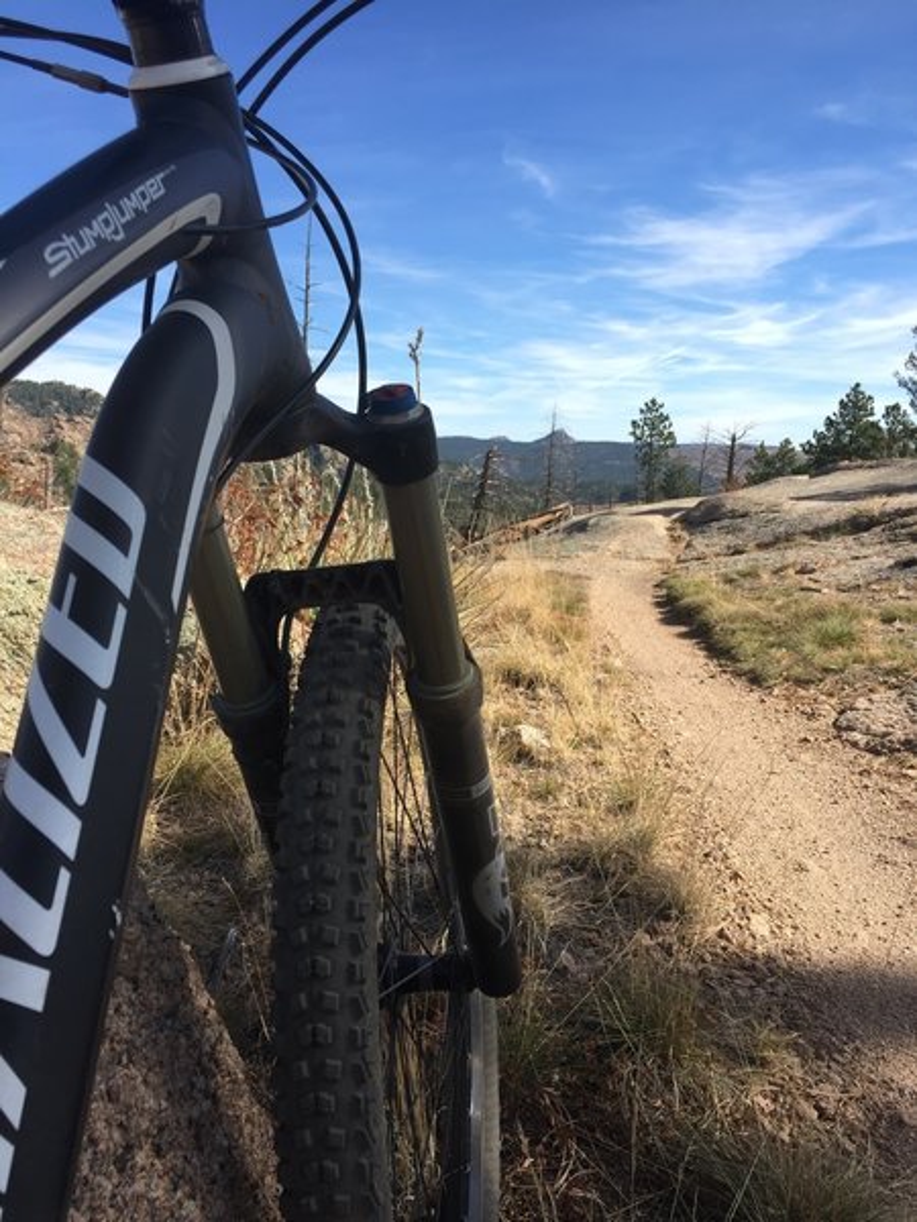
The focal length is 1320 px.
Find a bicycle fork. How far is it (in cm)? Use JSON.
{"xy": [424, 636], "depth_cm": 101.4}
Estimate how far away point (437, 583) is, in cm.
99.6
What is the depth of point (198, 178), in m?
0.836
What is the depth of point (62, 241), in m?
0.748
